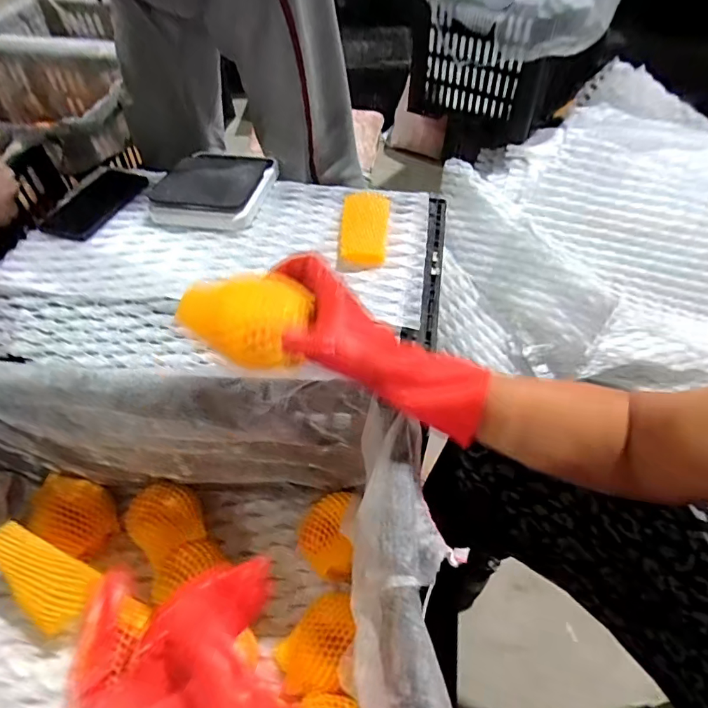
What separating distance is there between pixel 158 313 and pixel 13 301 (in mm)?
188

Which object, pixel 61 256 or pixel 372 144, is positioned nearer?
pixel 61 256

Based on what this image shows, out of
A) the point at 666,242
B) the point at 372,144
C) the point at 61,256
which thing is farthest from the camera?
the point at 372,144

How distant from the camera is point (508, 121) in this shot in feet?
4.079

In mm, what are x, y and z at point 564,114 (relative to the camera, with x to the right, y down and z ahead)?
(554, -632, 1241)

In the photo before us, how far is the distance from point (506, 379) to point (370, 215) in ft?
1.215

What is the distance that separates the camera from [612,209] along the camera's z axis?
3.349ft

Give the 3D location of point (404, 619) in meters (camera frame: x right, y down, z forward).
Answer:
(0.034, 0.177, 0.314)

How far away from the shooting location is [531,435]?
1.240ft

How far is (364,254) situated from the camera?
60.8cm

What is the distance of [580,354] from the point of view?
0.962 m

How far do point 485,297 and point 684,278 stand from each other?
41.6 centimetres

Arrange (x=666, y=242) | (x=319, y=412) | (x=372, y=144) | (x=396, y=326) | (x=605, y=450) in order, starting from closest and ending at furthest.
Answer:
(x=605, y=450), (x=319, y=412), (x=396, y=326), (x=666, y=242), (x=372, y=144)

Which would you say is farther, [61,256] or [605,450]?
[61,256]

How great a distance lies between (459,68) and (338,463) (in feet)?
3.492

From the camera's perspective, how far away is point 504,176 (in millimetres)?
1133

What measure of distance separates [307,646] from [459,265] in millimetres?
866

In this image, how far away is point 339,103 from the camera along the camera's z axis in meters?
0.791

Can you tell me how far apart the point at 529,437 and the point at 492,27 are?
1.039 m

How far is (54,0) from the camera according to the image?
1308mm

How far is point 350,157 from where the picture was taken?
2.765 feet

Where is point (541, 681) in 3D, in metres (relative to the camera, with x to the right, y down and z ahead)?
(0.285, 0.497, 0.715)

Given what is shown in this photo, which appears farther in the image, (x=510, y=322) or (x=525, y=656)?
(x=510, y=322)
